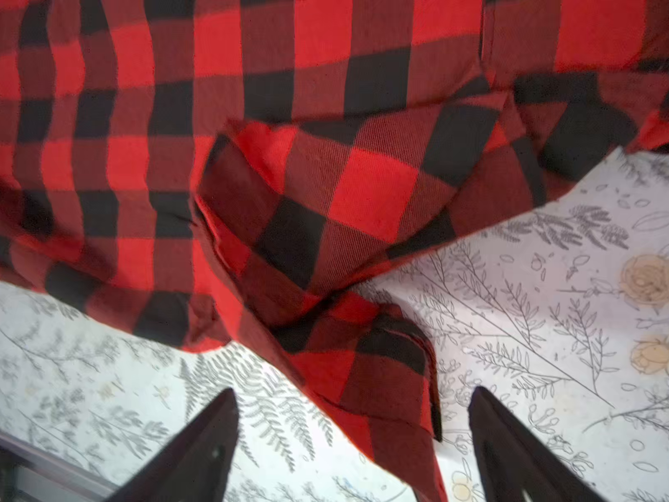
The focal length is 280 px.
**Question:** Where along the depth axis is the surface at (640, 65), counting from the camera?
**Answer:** about 133 mm

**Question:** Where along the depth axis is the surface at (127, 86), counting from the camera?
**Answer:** about 240 mm

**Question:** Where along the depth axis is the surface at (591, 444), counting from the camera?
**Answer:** about 153 mm

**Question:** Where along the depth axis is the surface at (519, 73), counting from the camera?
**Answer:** about 149 mm

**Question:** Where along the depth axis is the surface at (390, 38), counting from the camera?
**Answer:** about 170 mm

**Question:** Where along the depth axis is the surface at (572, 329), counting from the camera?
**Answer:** about 154 mm

